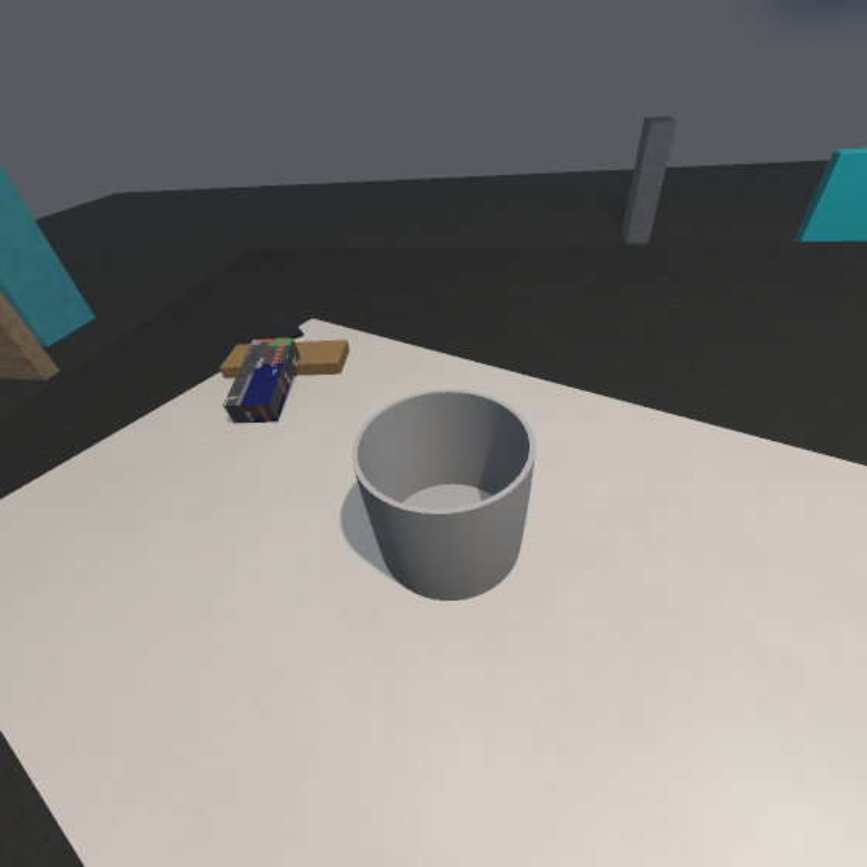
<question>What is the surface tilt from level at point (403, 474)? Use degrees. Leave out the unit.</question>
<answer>87</answer>
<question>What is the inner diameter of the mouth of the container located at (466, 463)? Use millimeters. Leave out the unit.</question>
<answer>89</answer>
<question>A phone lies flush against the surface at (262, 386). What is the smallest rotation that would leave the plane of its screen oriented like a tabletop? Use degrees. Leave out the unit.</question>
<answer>10</answer>
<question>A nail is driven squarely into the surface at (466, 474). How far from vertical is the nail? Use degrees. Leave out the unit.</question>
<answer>87</answer>
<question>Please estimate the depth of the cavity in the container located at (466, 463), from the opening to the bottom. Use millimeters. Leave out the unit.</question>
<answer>78</answer>
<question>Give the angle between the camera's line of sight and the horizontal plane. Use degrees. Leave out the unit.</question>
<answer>41</answer>
